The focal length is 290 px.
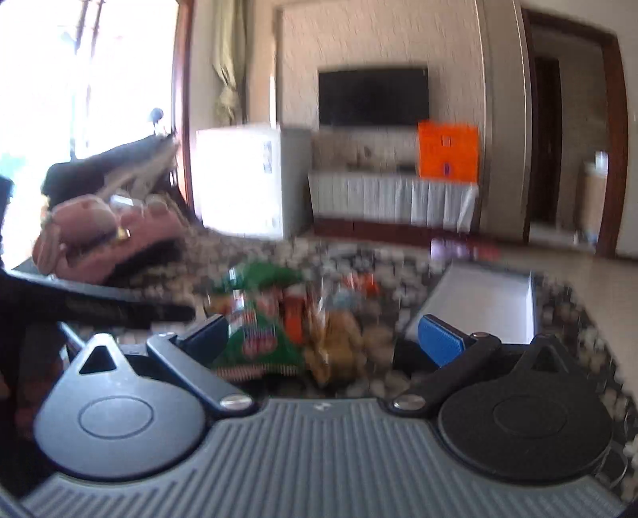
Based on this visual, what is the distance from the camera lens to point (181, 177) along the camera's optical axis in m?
2.34

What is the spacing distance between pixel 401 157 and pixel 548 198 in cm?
212.1

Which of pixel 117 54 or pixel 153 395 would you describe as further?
pixel 117 54

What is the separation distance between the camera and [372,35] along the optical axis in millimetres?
1981

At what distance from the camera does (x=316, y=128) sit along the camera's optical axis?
242.2 cm

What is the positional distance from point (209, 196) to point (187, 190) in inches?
10.93

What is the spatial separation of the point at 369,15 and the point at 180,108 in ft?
5.85

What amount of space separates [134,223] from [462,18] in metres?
2.57

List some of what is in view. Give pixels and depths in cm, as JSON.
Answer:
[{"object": "box", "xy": [487, 303], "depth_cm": 45.8}]

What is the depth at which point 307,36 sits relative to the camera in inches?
85.66

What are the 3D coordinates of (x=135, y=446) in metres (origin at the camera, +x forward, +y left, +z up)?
(0.036, 0.034, -0.036)

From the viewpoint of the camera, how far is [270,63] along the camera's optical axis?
7.744ft

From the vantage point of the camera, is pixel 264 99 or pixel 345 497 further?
pixel 264 99

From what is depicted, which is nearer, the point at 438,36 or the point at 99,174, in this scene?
the point at 99,174

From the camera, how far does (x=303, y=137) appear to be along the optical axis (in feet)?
7.34

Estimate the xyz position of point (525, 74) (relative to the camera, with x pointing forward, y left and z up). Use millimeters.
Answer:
(1588, -1552, 1311)

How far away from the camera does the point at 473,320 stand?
1.354 feet

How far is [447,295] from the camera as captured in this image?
1.579 ft
